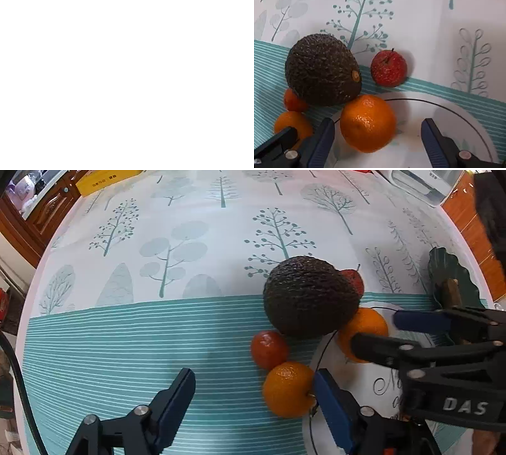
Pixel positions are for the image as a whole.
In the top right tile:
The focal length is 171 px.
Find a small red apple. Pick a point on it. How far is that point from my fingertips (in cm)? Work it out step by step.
Where the fingertips would meet: pixel (379, 123), depth ≈ 12.9 cm
Small red apple: pixel (389, 68), depth ≈ 13.7 cm
Ahead = object depth − fingertip depth = 13.7 − 12.9 = 0.8 cm
Right of the fingertips ≈ 0.8 cm
Down from the fingertips ≈ -4.3 cm
Distance = √(ahead² + right² + down²) = √(0.8² + 0.8² + (-4.3)²) = 4.4 cm
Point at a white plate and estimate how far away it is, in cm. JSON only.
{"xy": [460, 135], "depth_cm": 13.4}
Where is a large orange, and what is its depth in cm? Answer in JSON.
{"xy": [367, 122], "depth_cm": 11.7}
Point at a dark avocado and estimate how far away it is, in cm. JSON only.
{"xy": [322, 69], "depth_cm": 11.7}
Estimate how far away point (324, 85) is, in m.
0.12
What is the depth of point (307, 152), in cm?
8.0
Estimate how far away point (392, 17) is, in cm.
17.7
